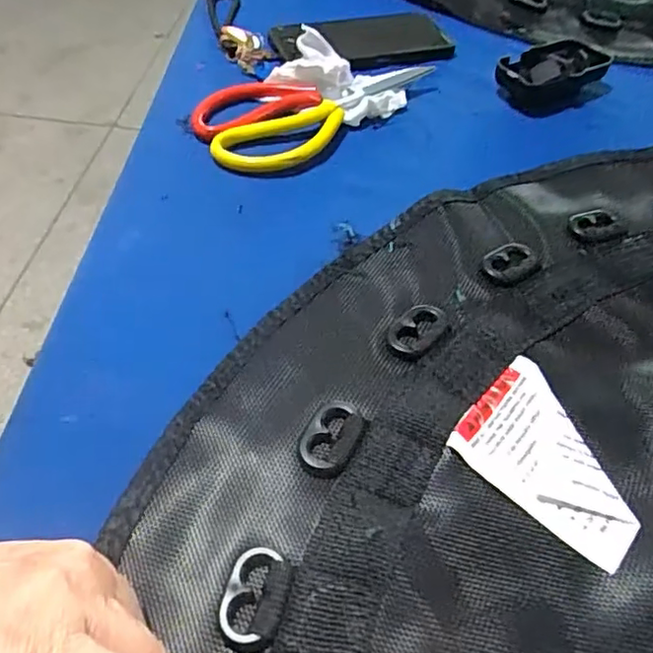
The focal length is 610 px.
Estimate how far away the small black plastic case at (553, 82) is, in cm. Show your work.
Edges: (504, 95), (610, 56)
True size ≈ 9.9 cm
Apparent size = sqrt((610 - 504)^2 + (95 - 56)^2) = 113 px
Distance = focal length * true size / apparent size = 610 * 9.9 / 113 = 53.4 cm
